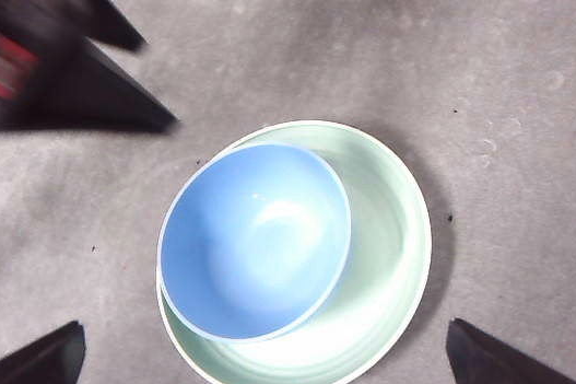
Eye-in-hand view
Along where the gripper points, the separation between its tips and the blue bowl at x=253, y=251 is 23.1 centimeters.
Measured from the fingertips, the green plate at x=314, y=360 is 21.4 centimeters away.
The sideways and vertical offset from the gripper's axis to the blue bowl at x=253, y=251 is 1.0 centimeters to the left and 8.5 centimeters down.
